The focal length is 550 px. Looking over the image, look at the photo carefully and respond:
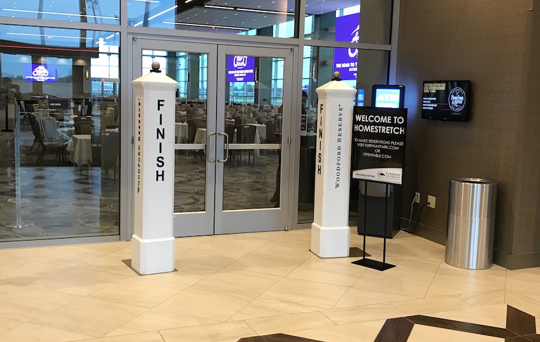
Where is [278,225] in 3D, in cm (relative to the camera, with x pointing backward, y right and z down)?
(-633, 9, 63)

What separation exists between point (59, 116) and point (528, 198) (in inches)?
178

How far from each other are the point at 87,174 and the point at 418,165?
3621 mm

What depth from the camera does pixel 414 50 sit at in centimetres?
625

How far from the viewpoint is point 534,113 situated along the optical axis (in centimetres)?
492

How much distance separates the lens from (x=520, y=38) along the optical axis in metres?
4.87

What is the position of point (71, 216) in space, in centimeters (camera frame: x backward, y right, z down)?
(-559, -200, 46)

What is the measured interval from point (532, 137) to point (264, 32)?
2924 millimetres

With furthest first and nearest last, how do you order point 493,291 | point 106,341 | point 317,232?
point 317,232 > point 493,291 > point 106,341

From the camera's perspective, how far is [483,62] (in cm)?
528

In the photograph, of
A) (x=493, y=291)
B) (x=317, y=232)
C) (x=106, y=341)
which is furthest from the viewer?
(x=317, y=232)

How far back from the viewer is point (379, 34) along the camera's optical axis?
6.56 metres

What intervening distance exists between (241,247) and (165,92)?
6.06 ft

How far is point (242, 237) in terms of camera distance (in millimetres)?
5995

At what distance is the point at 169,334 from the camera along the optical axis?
3.51m

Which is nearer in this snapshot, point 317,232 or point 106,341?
point 106,341

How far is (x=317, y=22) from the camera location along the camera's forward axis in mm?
6236

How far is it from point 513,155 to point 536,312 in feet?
4.93

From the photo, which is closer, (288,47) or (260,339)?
(260,339)

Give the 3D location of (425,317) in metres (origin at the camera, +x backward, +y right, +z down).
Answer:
(-3.91, 1.10, 1.03)

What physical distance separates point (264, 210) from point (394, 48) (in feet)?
8.19

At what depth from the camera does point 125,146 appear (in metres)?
5.55
